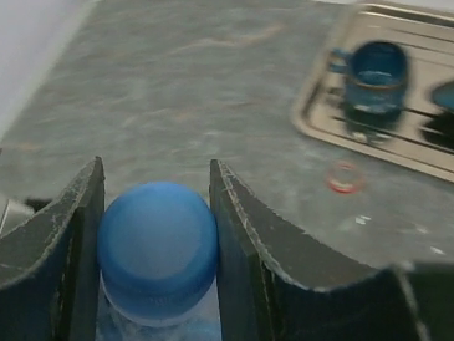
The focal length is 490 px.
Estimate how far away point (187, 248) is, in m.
0.122
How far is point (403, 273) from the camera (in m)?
0.037
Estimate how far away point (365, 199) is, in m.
0.556
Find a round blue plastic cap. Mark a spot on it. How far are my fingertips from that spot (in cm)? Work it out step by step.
Where the fingertips would meet: pixel (158, 173), depth ≈ 14.9 cm
Round blue plastic cap: pixel (157, 234), depth ≈ 12.4 cm
Ahead = object depth - fingertip depth = 12.4 - 14.9 = -2.5 cm
Right of the fingertips ≈ 0.0 cm
Down from the fingertips ≈ 1.2 cm
Distance = √(ahead² + right² + down²) = √((-2.5)² + 0.0² + 1.2²) = 2.8 cm
